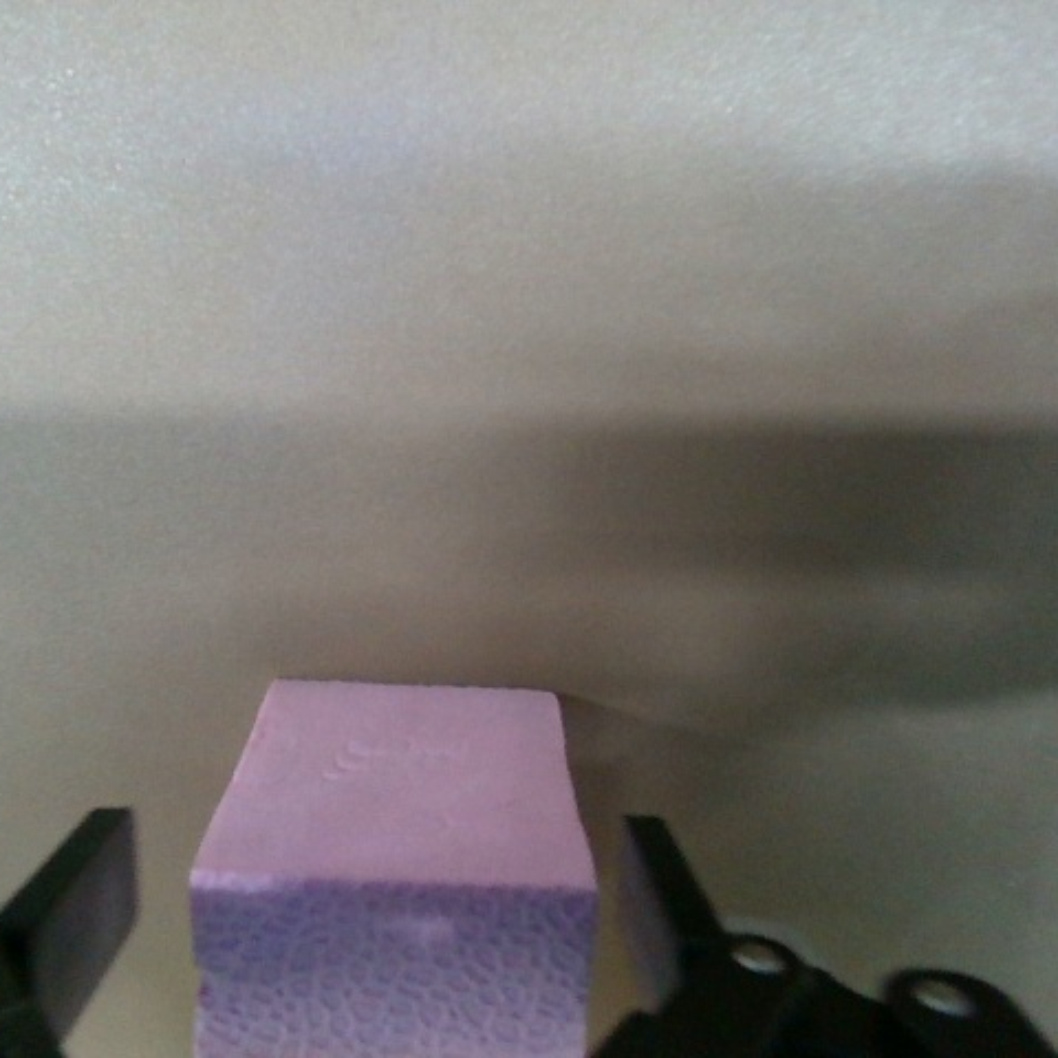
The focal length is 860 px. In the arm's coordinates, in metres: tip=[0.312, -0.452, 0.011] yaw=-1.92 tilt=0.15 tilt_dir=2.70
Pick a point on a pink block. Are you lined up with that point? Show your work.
Pink block: at (389, 851)
Spot straight below the gripper: (378, 861)
Error right in the image ≈ 0.006 m
Error up in the image ≈ 0.025 m
Image right, in the arm's axes = (cos(yaw), sin(yaw)) = (cos(-1.92), sin(-1.92)) = (-0.342, -0.940)
Image up, in the arm's axes = (-sin(yaw), cos(yaw)) = (0.940, -0.342)
Move = error right * image right + error up * image up = 0.006 * (-0.342, -0.940) + 0.025 * (0.940, -0.342) = (0.021, -0.014) m
Target = tip + move = (0.312, -0.452) + (0.021, -0.014) = (0.333, -0.466) m
Length of the move = sqrt(0.021^2 + (-0.014)^2) = 0.025 m
Lined up (within 0.02 m)? 0.025 >= 0.02, so no
